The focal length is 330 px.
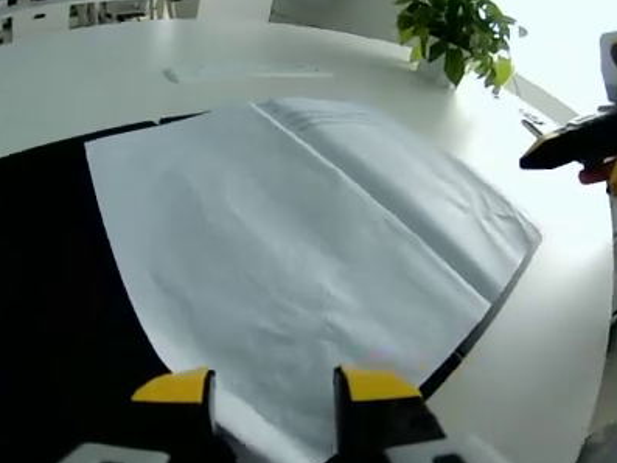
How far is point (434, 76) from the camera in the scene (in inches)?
30.59

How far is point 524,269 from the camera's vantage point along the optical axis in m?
0.253

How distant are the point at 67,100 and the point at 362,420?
0.419m

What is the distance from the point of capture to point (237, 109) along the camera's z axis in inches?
12.45

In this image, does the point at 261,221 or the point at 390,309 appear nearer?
the point at 390,309

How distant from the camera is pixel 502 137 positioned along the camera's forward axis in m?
0.576

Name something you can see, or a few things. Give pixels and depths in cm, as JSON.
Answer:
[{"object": "potted plant", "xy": [457, 20], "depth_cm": 64.1}]

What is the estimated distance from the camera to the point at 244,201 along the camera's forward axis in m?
0.220

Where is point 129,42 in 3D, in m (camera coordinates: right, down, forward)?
(-0.353, -0.384, 0.509)

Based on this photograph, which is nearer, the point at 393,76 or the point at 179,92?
the point at 179,92

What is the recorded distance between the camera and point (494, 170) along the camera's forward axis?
16.11 inches

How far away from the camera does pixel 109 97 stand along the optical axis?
309 millimetres

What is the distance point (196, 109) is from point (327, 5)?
3.120m

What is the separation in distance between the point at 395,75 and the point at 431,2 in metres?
0.254

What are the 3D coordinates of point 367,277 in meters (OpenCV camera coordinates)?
(0.035, 0.027, 0.192)

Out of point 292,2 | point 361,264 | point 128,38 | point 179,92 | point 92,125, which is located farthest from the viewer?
point 292,2

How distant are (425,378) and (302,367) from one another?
0.065 meters

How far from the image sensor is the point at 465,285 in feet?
0.667
